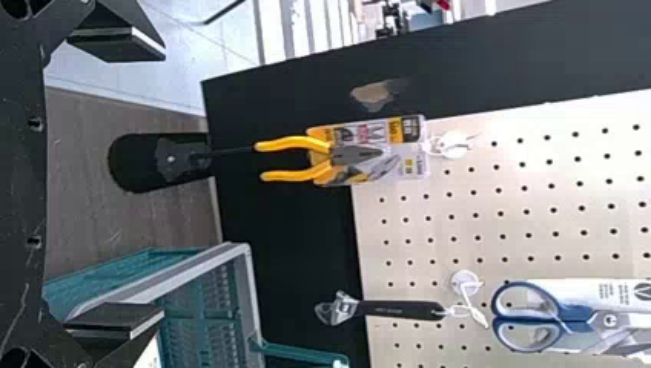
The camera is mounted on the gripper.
How far is point (591,170) from where the picture was taken?
=> 0.380 metres
At what distance from the camera does point (469,313) appear?
=> 0.429 metres
From where the camera is, is point (260,100) the more distant one compared to point (198,32)?
=> no
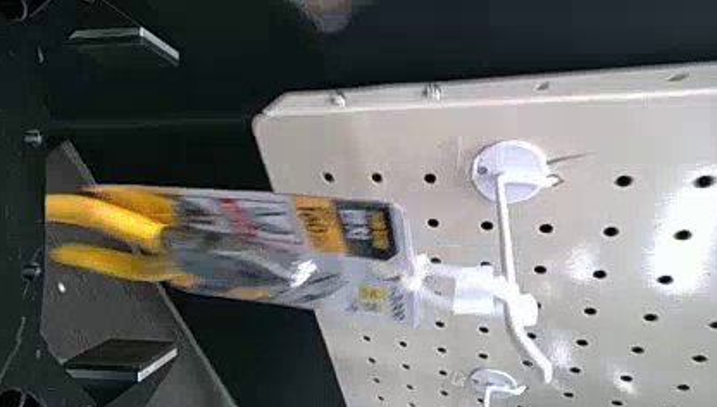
How far is point (583,269) from where the picture was taken?
=> 0.198 metres
At what distance from the camera does point (314,69) appear?
=> 0.238 metres
From where the camera is, is point (230,325) the more distant one compared to point (369,56)?
=> yes
